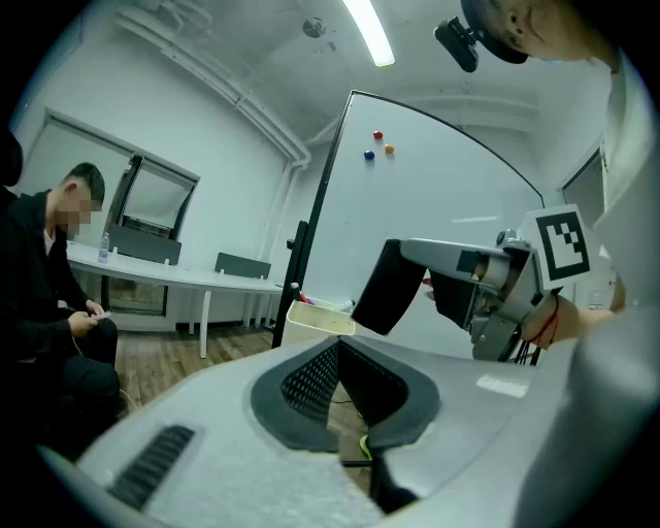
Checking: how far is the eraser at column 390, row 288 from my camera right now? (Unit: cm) Maybe 16.6 cm.
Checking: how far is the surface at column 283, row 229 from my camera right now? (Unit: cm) Maybe 241.2 cm.
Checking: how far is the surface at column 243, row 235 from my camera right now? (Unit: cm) Maybe 196.9 cm.
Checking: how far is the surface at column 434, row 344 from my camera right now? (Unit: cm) Maybe 33.5 cm.
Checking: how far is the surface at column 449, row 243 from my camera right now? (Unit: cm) Maybe 12.1 cm.
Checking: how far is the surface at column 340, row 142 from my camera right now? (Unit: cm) Maybe 37.7 cm.
